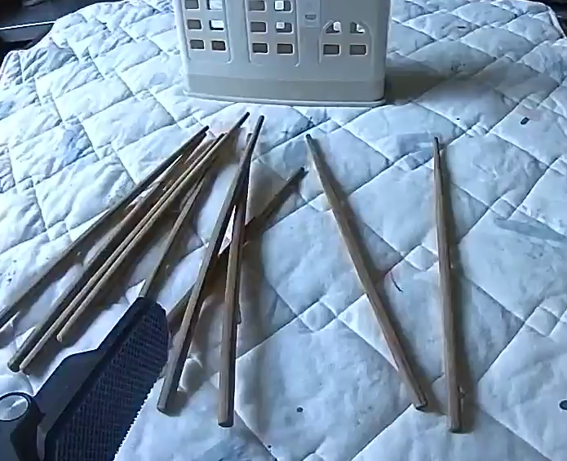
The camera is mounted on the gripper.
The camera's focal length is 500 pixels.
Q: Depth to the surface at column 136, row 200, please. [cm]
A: 36 centimetres
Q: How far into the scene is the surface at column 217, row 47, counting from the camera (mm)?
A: 425 millimetres
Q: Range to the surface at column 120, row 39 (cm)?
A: 59 centimetres
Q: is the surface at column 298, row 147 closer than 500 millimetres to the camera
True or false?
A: true
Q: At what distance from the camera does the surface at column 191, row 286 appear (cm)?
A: 29 centimetres
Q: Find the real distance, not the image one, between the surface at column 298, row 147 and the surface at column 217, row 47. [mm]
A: 126 millimetres
